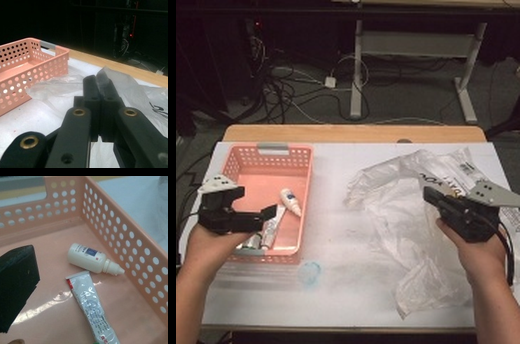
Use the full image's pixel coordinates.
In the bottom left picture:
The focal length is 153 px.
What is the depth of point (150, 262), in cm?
18.0
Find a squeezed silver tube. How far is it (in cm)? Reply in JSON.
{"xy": [93, 310], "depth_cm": 18.4}
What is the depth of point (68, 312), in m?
0.189
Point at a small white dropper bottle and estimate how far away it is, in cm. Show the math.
Position in the image: (90, 257)
Opposite edges: (68, 250), (123, 272)
Size in pixels = sqrt((123 - 68)**2 + (272 - 250)**2) = 59 px
Real size ~ 8.3 cm
Distance = focal length * real size / size in pixels = 153 * 8.3 / 59 = 21.5 cm
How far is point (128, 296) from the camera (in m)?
0.214
